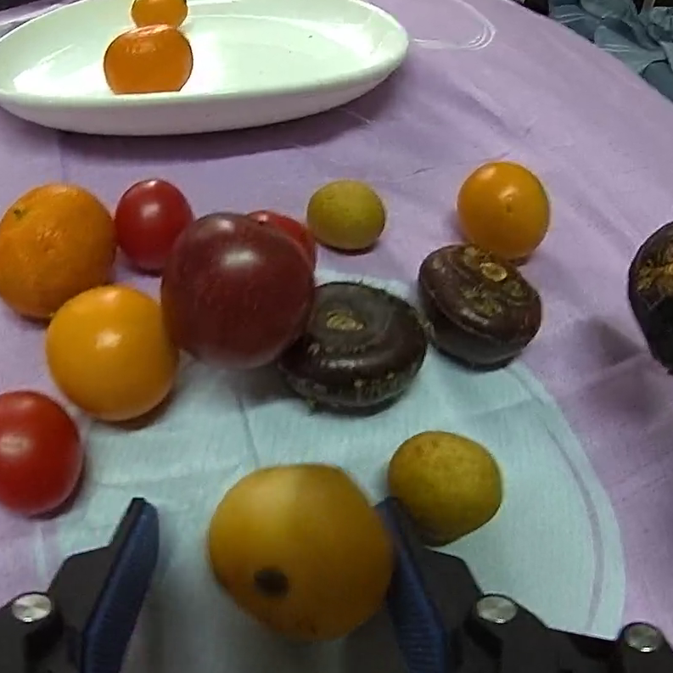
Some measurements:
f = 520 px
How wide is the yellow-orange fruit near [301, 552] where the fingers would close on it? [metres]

~0.033 metres.

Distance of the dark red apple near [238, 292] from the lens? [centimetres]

~11.1 centimetres.

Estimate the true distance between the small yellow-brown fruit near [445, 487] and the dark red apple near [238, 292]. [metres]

~0.062 metres.

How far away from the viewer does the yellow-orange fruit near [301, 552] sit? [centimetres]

~9.0 centimetres.

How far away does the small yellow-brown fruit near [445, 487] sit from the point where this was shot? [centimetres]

~10.6 centimetres.

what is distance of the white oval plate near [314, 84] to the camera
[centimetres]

~19.1 centimetres.

